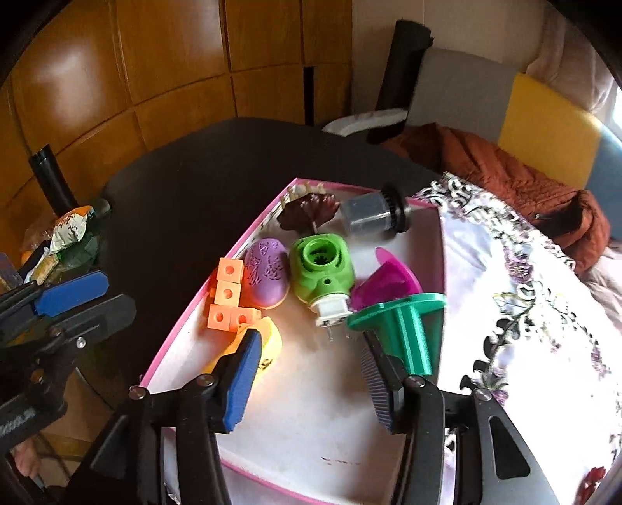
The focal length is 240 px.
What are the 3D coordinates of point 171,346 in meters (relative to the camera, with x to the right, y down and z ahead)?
(-0.106, 0.057, 0.156)

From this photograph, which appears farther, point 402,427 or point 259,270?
point 259,270

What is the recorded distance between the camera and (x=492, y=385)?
14.3 centimetres

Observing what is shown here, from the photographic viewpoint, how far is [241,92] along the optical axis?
720mm

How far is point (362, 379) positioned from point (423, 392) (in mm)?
100

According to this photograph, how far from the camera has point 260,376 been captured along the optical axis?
16.3cm

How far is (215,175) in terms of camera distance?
373 mm

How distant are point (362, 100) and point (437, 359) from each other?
144.2 centimetres

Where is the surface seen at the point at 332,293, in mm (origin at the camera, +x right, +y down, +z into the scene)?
(17, 15, 171)

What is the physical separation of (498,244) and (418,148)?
501mm

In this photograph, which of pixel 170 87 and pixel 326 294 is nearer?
pixel 326 294

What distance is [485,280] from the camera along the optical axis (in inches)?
8.37

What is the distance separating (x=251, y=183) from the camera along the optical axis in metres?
0.34

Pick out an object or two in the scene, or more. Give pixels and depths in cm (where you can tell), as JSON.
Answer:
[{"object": "pink-rimmed white tray", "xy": [182, 337], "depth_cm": 16.7}, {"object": "patterned cloth", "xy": [525, 295]}, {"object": "magenta cup", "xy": [388, 281], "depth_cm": 17.1}, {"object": "teal spool", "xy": [404, 330], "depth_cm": 14.4}, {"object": "grey canister", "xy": [367, 219], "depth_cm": 22.5}]

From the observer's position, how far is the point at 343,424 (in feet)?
0.45

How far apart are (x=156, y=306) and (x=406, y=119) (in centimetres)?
101.5

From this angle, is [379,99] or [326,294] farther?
[379,99]

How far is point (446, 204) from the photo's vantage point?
295 millimetres
